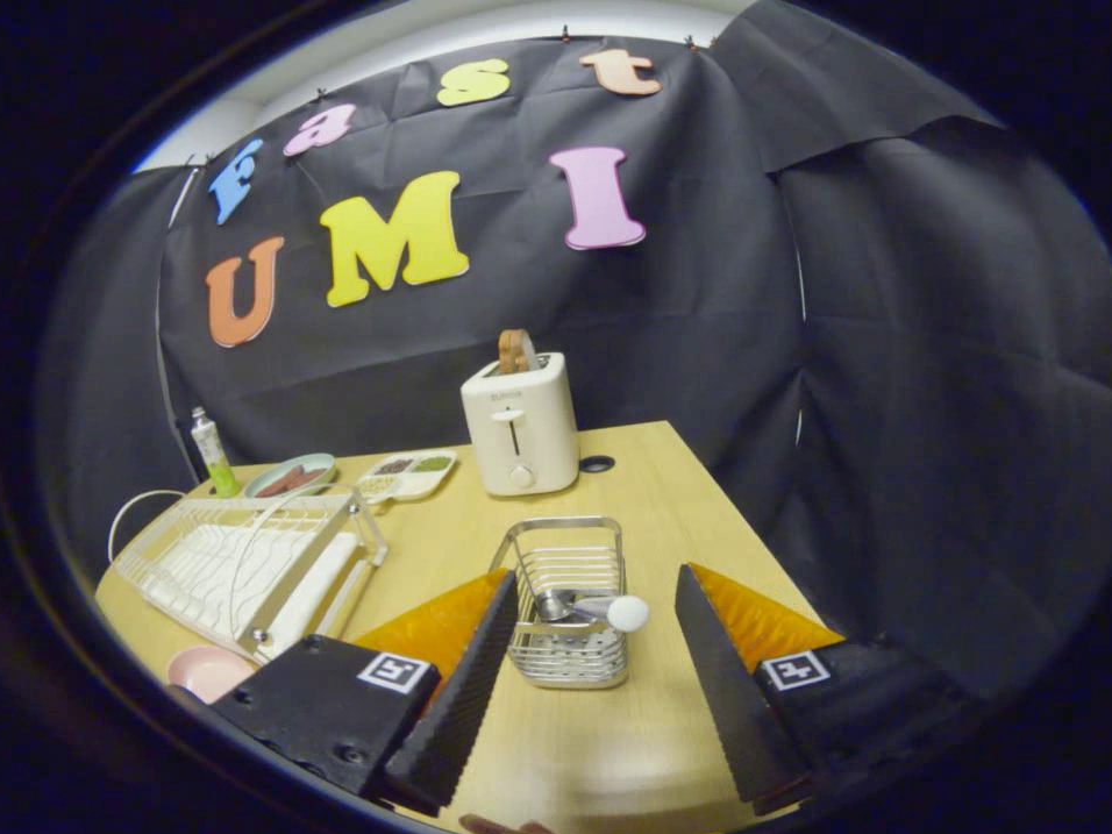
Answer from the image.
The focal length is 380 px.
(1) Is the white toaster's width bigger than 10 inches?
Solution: No
